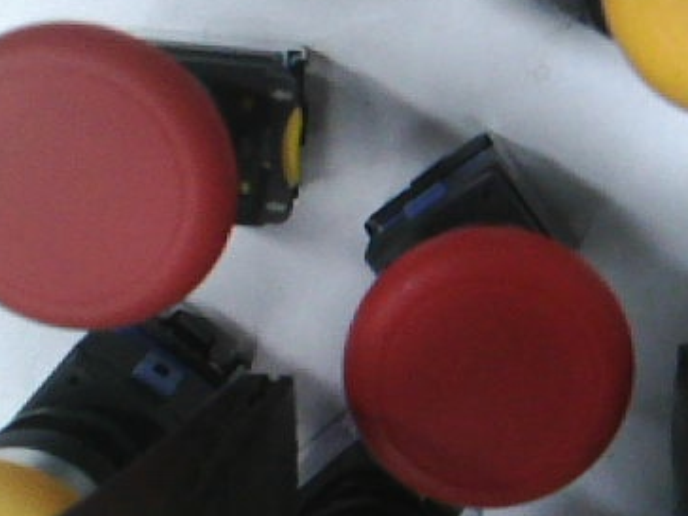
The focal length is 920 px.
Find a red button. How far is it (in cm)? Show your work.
Position in the image: (488, 358)
Edge pixels: (344, 366), (632, 366)
Span in the image = 632 - 344 = 288 px
Actual span ≈ 3.8 cm
Distance from the camera = focal length × actual span / span in the image = 920 × 3.8 / 288 = 12.1 cm
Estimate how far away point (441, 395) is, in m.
0.120
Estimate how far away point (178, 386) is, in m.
0.173
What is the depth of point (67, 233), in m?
0.114
